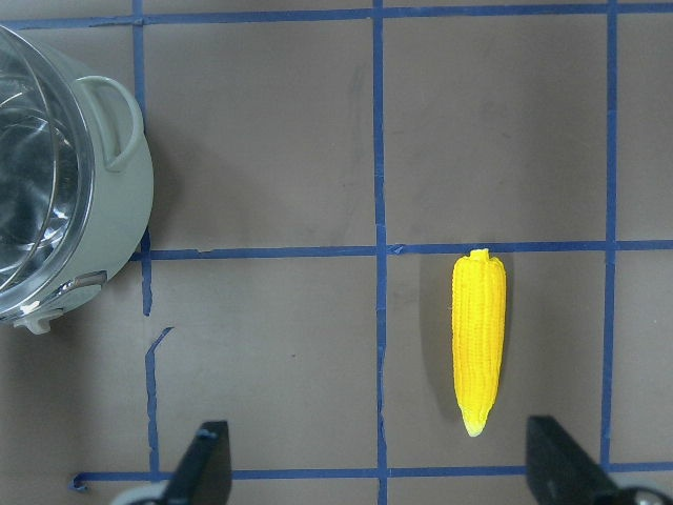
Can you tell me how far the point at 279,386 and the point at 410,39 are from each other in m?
0.378

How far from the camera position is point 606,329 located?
1.658 feet

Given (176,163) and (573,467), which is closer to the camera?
(573,467)

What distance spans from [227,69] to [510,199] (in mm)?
314

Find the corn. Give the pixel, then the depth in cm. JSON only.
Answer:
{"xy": [477, 338], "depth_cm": 46.4}

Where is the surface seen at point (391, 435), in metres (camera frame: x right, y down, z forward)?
(0.057, 0.191, 0.515)

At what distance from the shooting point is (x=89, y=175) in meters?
0.364

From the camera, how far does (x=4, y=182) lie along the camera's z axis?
451 mm

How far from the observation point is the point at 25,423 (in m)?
0.517

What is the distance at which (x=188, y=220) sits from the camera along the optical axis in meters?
0.500

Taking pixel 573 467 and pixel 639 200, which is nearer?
pixel 573 467

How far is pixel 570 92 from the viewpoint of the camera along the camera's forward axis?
48.8 centimetres

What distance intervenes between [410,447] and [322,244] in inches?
9.22

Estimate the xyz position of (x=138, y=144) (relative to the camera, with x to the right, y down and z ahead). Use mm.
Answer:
(-154, -85, 376)

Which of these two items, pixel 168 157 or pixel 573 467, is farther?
pixel 168 157

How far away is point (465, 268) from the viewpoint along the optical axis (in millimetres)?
466

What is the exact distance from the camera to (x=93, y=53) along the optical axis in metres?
0.488

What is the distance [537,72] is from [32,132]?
19.16 inches
